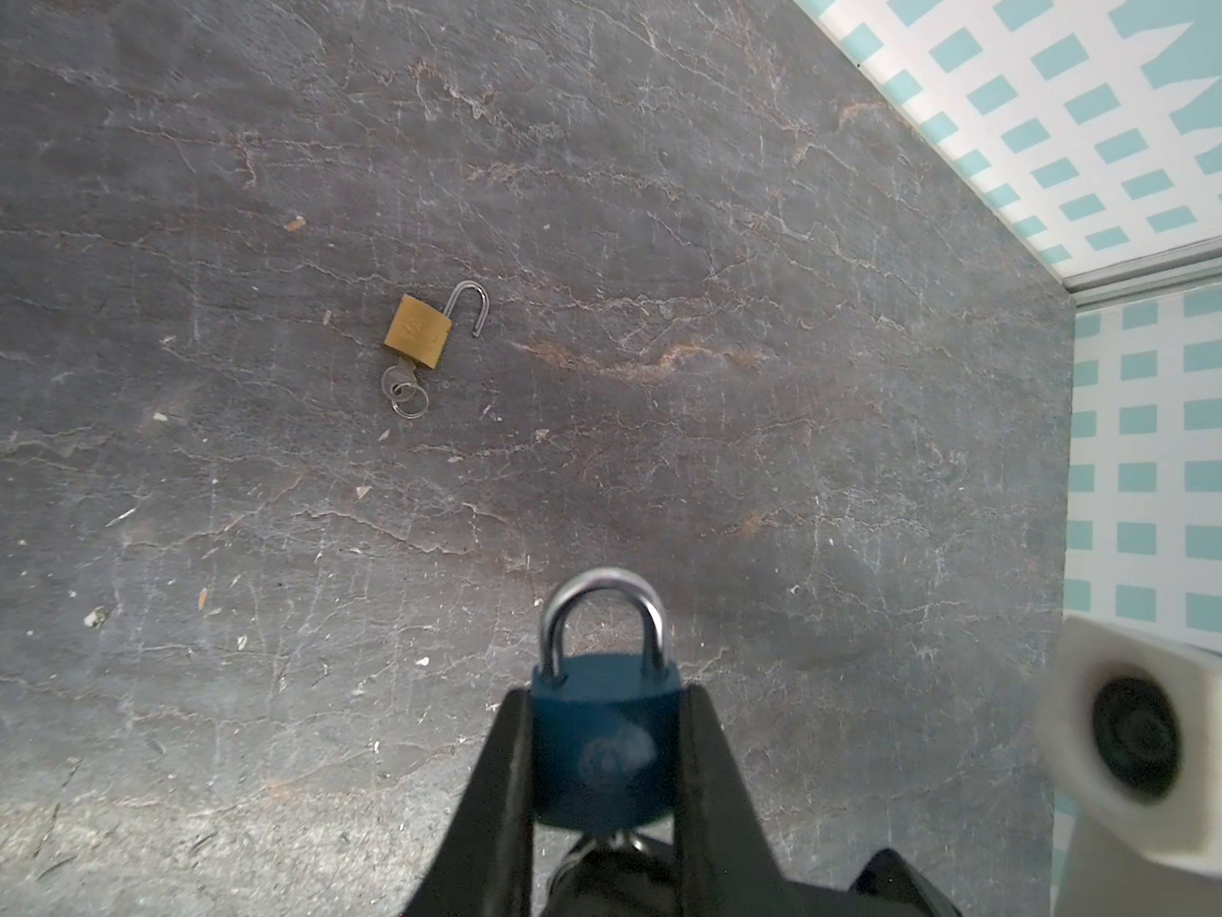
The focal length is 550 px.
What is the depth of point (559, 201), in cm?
30.3
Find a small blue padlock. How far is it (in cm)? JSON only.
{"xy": [604, 698], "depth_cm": 8.4}
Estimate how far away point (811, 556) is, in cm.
37.2
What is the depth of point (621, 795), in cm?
8.1
